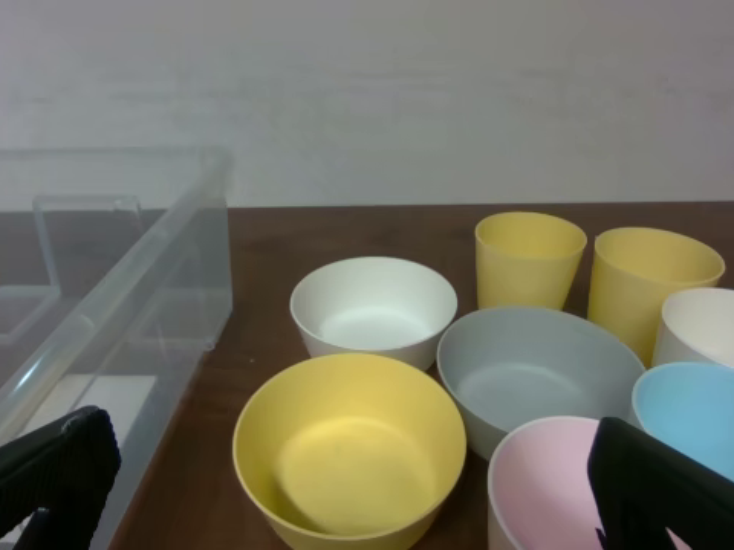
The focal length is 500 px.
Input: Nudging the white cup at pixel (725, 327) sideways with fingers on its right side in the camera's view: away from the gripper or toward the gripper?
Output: toward the gripper
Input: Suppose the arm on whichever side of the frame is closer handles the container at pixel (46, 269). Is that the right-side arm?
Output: no
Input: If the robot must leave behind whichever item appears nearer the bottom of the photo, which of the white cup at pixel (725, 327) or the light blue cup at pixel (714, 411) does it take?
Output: the white cup
